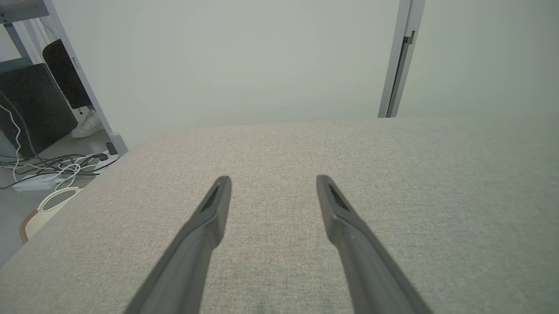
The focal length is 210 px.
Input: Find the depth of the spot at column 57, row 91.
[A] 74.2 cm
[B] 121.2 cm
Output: B
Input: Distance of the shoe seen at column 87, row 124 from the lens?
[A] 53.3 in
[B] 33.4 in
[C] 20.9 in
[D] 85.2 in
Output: A
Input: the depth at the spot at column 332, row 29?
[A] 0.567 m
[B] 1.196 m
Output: A
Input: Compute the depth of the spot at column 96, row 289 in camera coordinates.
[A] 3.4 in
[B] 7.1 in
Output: B
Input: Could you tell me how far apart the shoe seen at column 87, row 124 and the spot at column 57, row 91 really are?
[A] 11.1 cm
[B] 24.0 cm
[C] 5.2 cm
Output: B
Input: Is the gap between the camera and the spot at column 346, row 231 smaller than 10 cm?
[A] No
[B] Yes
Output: B
